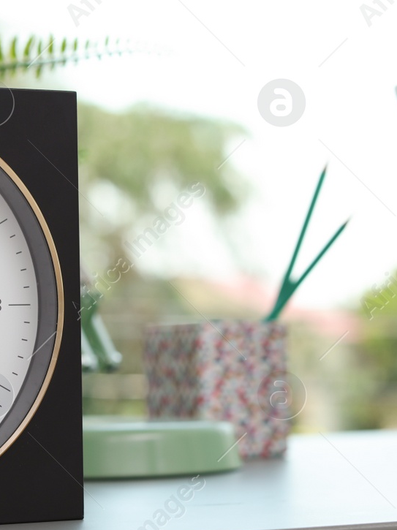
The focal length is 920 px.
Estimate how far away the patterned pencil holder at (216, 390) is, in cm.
100.9
